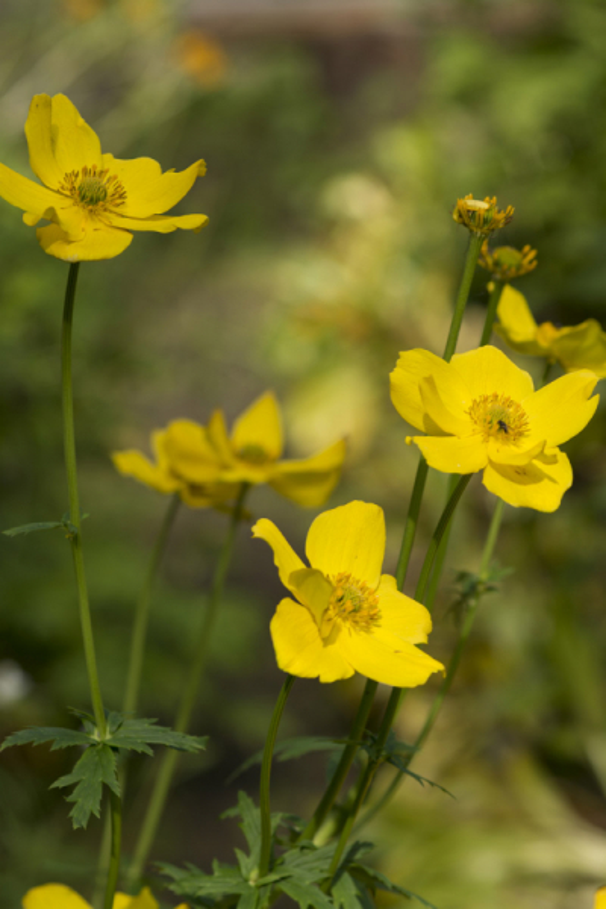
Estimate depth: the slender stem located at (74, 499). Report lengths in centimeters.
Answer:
I'd say 25.5 centimeters.
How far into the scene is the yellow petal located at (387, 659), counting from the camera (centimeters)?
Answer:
The yellow petal located at (387, 659) sits about 25.2 centimeters away.
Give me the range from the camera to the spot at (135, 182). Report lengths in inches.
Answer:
That's 11.0 inches.
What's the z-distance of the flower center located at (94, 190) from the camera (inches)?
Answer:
Looks like 10.7 inches.
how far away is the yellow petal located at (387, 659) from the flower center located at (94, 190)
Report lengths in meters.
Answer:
About 0.113 meters apart.
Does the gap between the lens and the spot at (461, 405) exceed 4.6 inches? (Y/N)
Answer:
Y
